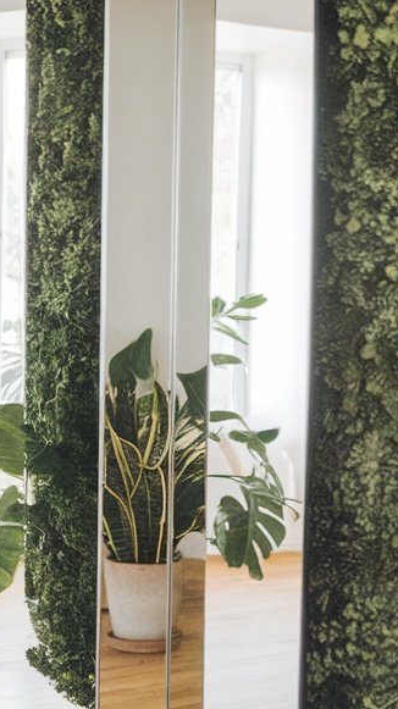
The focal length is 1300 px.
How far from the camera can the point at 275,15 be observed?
2.62 m

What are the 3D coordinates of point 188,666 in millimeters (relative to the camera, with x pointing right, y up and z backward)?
(-23, -685, -2855)

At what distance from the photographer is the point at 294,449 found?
8.69ft

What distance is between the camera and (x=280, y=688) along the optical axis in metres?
2.61

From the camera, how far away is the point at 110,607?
2.87m

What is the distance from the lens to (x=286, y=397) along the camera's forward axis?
2.63m

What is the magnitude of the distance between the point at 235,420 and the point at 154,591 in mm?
440

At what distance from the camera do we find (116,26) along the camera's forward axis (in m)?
2.79

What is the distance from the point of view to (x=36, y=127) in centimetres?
273

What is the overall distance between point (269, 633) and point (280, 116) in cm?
104

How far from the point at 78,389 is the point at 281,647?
2.27 feet

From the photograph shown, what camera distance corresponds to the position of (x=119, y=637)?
9.43 feet

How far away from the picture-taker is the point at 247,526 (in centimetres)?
274

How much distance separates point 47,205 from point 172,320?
37 cm

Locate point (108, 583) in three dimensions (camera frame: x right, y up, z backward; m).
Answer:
(-0.20, -0.51, -2.87)

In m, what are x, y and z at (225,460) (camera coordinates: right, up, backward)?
(0.06, -0.23, -2.78)

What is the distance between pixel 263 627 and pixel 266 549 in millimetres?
157

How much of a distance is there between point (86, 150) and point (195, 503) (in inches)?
31.6
